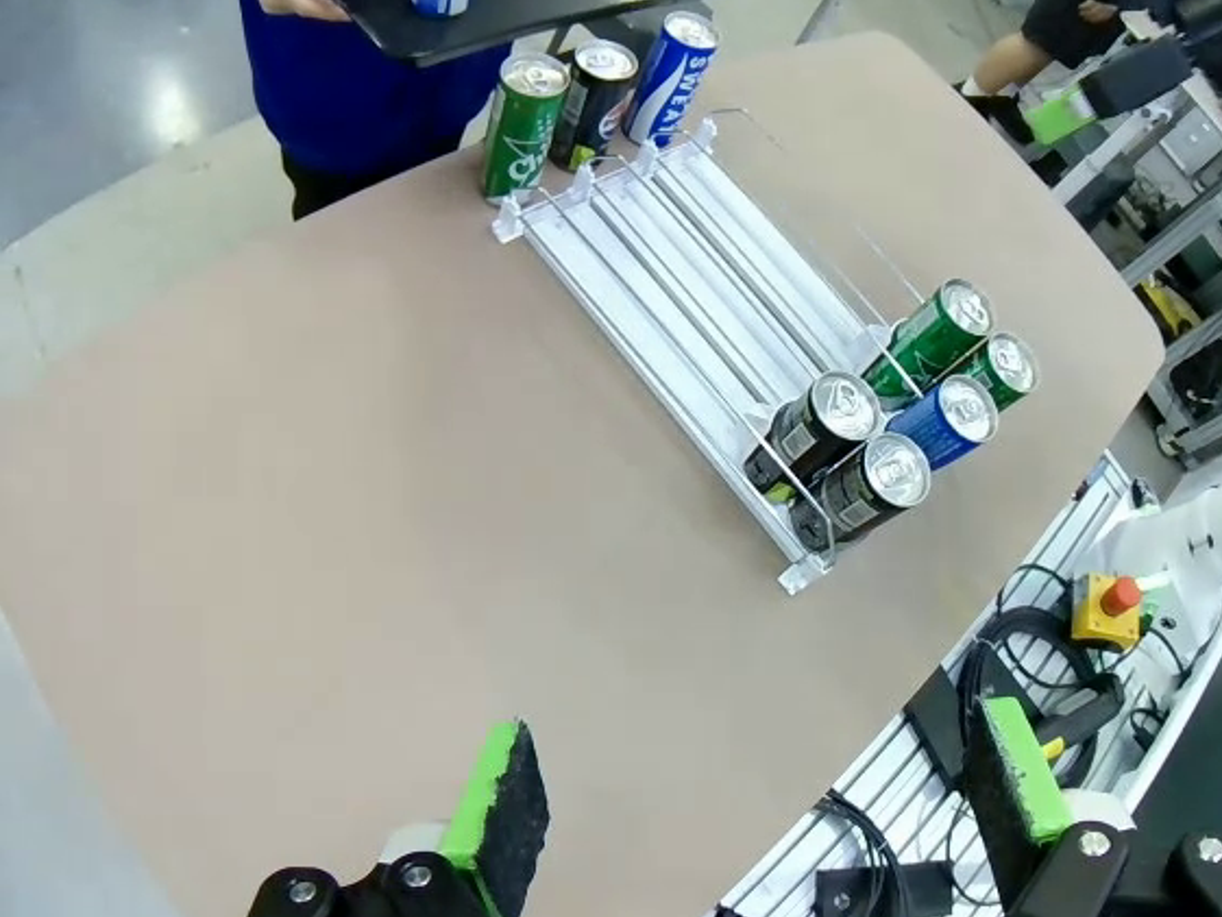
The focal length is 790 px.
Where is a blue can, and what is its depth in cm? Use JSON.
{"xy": [952, 419], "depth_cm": 51.6}
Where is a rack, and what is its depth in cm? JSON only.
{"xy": [722, 310], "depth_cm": 64.6}
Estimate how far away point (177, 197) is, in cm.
137.3
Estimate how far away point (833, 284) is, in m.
0.712
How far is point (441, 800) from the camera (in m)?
0.456
